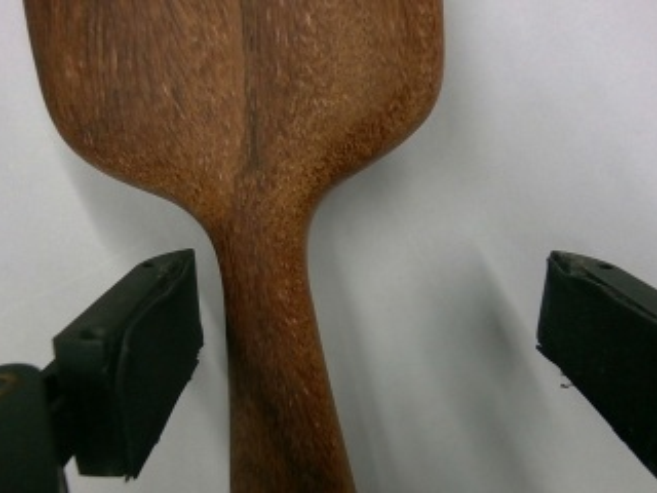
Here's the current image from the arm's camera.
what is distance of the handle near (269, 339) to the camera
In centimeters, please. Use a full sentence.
In this image, the depth of the handle near (269, 339) is roughly 8.7 centimeters.
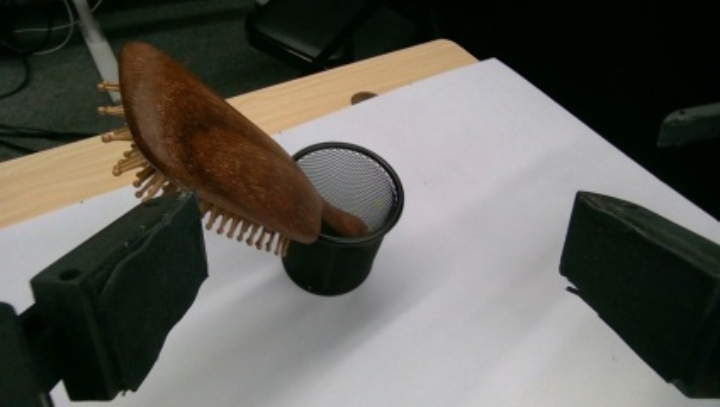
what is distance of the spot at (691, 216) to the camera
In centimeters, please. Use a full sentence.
In this image, the depth of the spot at (691, 216) is roughly 45.5 centimeters.
